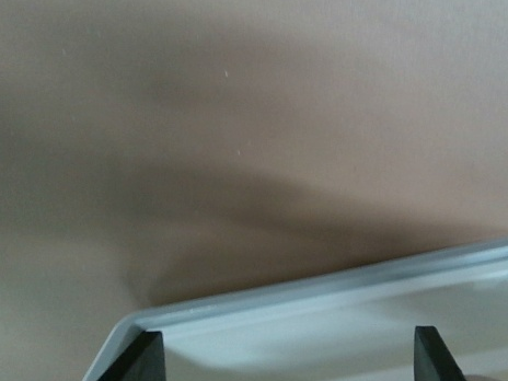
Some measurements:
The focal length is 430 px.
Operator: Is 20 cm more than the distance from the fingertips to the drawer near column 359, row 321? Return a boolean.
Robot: true
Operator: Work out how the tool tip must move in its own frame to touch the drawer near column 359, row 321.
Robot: 3.4 cm to the right, 3.1 cm down, 8.5 cm forward
